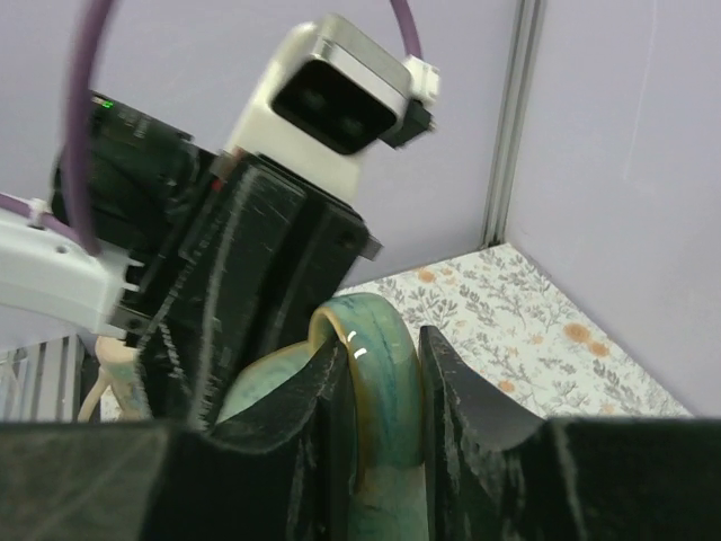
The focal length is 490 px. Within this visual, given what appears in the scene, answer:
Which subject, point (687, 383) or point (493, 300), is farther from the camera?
point (493, 300)

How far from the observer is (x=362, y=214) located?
0.800 metres

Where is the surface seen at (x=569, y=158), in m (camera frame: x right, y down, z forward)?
(0.313, -0.168, 0.710)

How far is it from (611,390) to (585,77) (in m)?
0.426

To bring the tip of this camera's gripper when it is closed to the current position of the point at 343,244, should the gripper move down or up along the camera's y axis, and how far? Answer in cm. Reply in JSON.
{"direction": "up", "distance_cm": 3.1}

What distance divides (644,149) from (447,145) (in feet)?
0.986

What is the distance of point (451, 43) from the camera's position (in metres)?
0.697

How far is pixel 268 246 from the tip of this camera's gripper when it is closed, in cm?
6.2

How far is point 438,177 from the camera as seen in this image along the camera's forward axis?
0.819 metres

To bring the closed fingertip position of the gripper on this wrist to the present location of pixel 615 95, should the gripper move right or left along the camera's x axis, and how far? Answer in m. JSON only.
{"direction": "right", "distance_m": 0.320}

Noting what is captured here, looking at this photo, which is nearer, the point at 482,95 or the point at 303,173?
the point at 303,173

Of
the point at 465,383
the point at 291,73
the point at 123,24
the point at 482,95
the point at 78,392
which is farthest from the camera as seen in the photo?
the point at 482,95

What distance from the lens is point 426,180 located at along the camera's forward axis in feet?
2.665

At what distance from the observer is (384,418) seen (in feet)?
0.374

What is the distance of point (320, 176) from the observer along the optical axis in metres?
0.207

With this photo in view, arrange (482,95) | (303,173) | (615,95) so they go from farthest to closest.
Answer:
(482,95) > (615,95) > (303,173)

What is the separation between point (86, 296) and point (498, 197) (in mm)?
741

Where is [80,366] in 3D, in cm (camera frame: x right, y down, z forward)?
(-40.2, 13.9, 72.0)

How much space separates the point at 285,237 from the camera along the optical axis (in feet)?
0.618

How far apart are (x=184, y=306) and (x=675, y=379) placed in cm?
66.5

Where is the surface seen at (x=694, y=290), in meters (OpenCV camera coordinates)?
(0.408, 0.024, 0.567)

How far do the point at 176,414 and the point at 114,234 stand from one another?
115 millimetres

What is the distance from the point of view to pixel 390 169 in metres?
0.775

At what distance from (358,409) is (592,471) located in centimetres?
8.8

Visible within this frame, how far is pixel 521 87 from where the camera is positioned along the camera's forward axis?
0.756 m

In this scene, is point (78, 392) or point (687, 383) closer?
point (687, 383)

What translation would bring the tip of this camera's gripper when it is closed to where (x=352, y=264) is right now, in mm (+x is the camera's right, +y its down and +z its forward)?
(-11, -22, 49)
